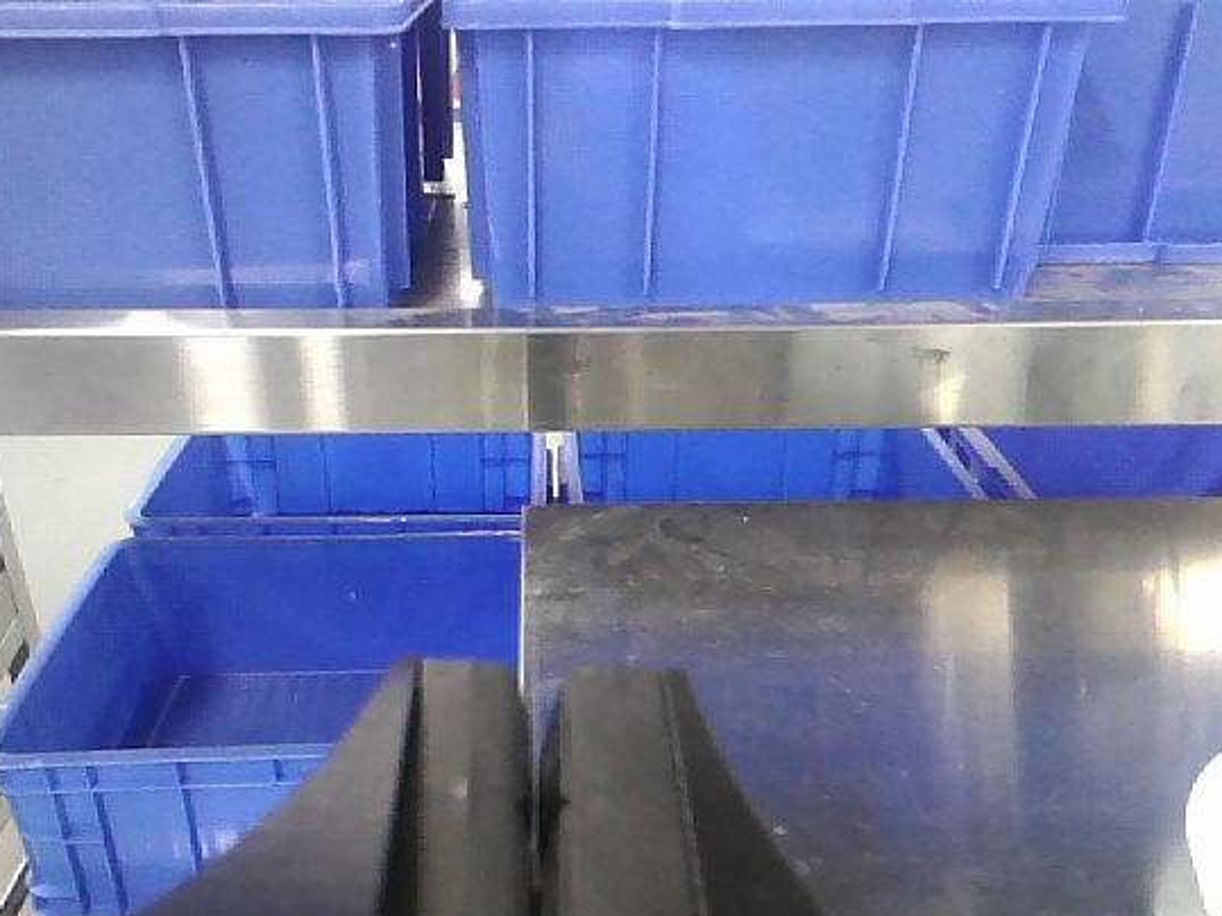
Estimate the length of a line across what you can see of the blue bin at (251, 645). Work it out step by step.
True size ≈ 43.8 cm
Edge pixels: (13, 804), (416, 535)
Size in pixels = √((416 − 13)² + (804 − 535)²) = 485 px
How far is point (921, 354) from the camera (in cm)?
58.3
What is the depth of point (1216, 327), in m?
0.571
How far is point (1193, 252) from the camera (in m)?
0.708
